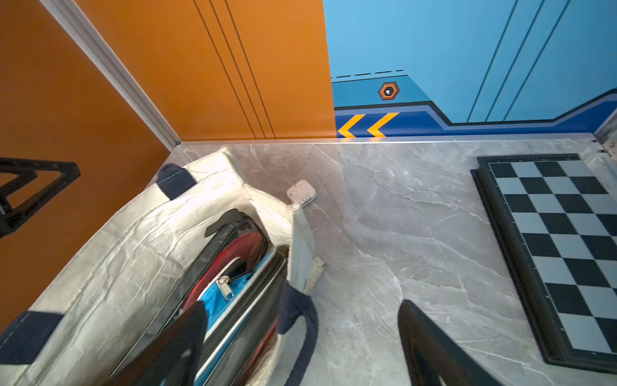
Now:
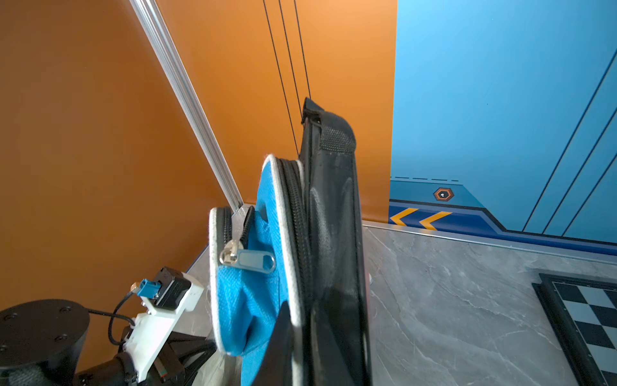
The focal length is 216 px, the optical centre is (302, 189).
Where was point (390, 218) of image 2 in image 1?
[338, 131]
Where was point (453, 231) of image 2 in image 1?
[401, 134]
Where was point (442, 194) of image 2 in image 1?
[387, 91]
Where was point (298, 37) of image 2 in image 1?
out of view
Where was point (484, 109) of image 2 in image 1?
out of view
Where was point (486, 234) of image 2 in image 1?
[433, 131]
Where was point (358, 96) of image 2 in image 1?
out of view
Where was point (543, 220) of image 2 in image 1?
[486, 107]
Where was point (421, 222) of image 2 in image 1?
[370, 130]
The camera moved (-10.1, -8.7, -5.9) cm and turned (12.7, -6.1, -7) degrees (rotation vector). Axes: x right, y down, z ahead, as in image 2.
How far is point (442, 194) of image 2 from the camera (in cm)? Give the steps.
Match in image 1: (387, 91)
Lens distortion: small, but non-square pixels can throw off triangulation
Depth by eye ≈ 59.5 cm
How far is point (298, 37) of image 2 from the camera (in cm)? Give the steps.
Match in image 1: out of view, so can't triangulate
Depth by eye ≈ 50.1 cm
